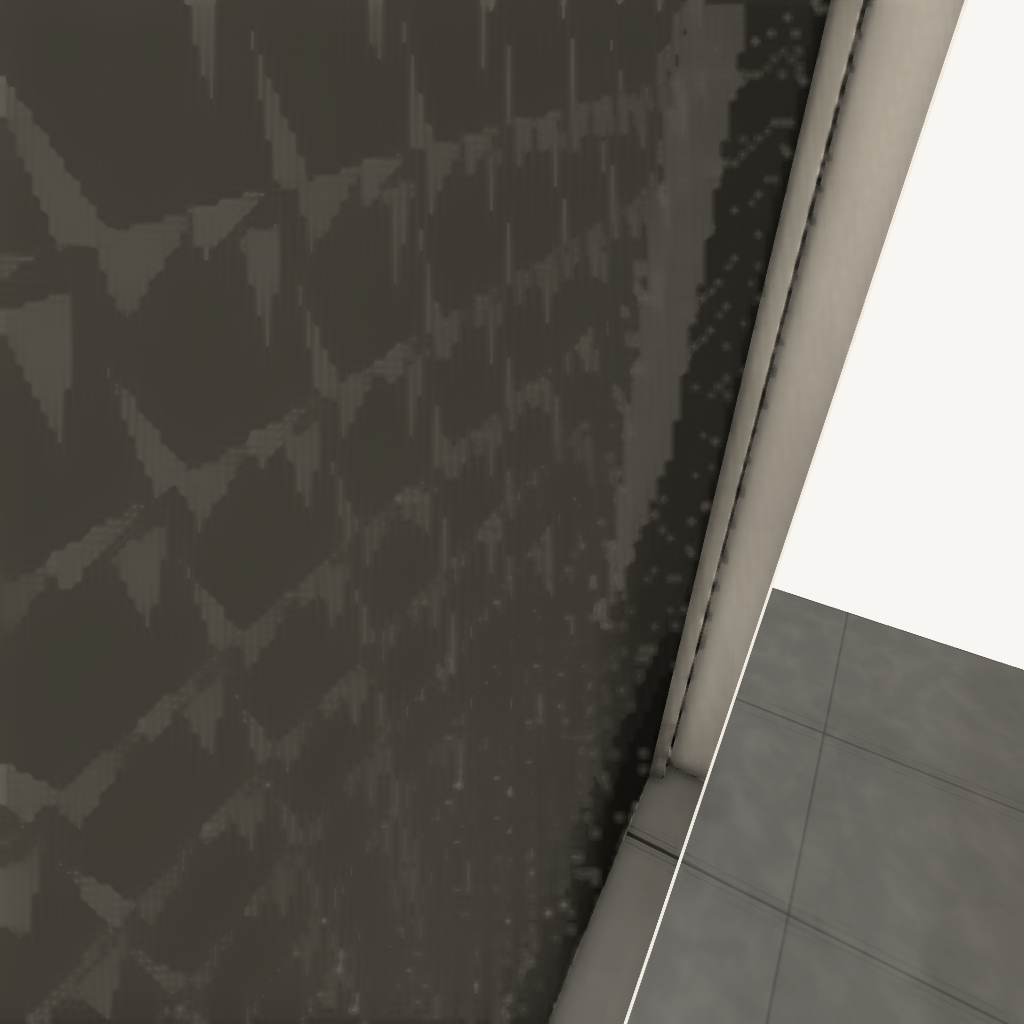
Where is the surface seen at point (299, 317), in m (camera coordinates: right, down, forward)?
(-0.034, -0.031, 0.109)

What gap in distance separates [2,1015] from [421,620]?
0.106 m

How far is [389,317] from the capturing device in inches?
5.09

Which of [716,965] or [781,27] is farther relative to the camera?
[716,965]

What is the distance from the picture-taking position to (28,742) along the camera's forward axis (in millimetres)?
88

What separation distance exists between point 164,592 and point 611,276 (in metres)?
0.182

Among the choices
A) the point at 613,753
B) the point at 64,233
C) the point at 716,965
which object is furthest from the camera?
the point at 716,965

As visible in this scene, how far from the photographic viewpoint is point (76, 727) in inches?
3.71

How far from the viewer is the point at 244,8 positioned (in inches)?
3.34

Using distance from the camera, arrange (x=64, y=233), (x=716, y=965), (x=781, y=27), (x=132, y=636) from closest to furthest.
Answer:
(x=64, y=233) < (x=132, y=636) < (x=781, y=27) < (x=716, y=965)

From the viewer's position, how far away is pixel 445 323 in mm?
147

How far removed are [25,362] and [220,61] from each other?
44 millimetres

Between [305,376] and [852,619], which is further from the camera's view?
[852,619]

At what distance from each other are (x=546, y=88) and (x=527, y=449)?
0.314 ft

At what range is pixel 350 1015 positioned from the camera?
0.719 ft

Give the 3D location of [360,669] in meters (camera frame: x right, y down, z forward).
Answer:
(-0.036, 0.037, 0.159)

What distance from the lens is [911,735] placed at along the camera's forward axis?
106.0 cm

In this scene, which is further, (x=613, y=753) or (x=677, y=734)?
(x=677, y=734)

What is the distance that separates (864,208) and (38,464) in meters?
0.598

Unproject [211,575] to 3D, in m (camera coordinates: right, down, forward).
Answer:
(-0.048, 0.010, 0.108)

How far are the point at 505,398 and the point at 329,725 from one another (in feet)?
0.311

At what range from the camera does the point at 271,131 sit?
94 mm

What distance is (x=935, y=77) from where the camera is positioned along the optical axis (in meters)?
0.462
